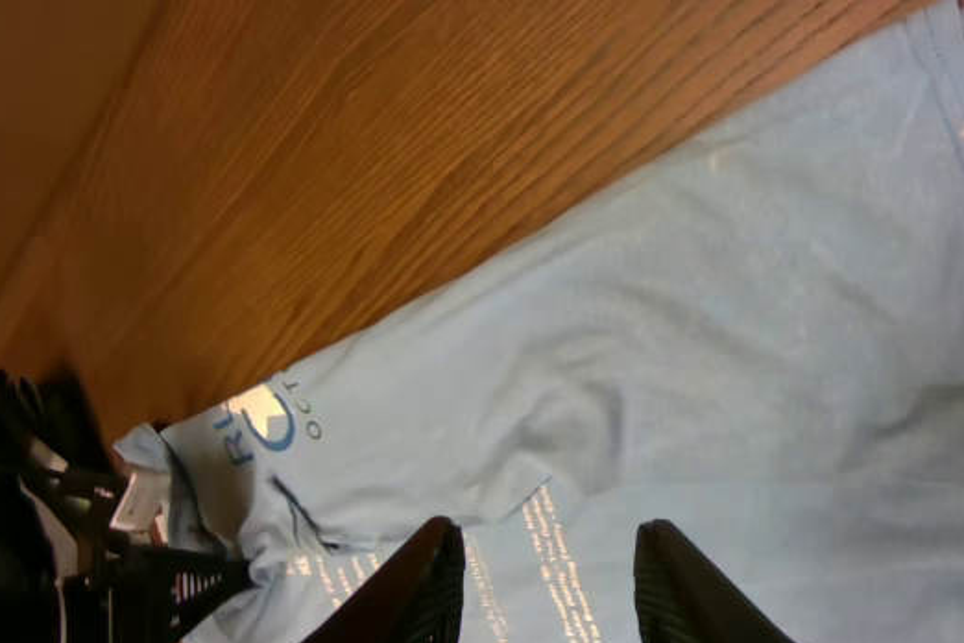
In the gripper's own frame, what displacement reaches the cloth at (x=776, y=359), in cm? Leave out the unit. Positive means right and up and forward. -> (+9.8, -4.7, +15.8)
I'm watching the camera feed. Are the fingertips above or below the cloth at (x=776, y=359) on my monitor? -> below
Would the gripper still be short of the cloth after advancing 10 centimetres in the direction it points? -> yes
